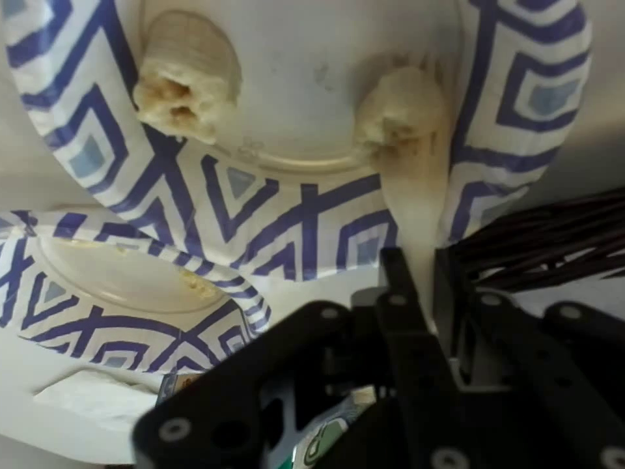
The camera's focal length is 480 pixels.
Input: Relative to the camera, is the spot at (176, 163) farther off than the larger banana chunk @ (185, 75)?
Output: yes
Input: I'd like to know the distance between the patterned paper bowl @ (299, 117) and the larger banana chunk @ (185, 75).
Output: 0.047 metres
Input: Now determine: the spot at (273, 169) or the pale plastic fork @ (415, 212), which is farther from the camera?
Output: the spot at (273, 169)
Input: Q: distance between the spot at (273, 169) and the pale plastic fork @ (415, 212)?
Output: 0.062 metres
